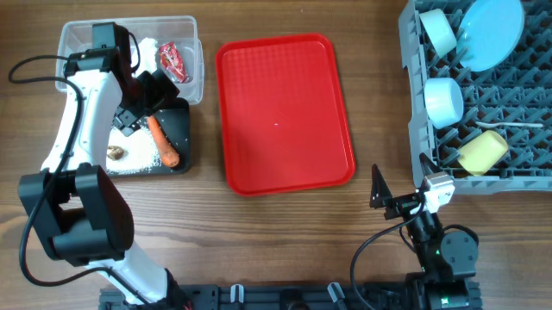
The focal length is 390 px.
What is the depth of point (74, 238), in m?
0.468
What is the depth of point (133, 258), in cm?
56.9
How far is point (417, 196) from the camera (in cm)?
68.1
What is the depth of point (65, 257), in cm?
48.2
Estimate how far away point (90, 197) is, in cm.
44.5
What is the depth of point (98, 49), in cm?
64.2
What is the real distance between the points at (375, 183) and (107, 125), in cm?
46.7
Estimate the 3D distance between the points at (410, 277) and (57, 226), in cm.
58.0
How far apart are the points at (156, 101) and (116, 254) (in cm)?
34.7
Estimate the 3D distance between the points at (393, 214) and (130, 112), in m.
0.522
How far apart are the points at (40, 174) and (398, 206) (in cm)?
53.1
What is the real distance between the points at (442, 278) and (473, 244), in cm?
7.1
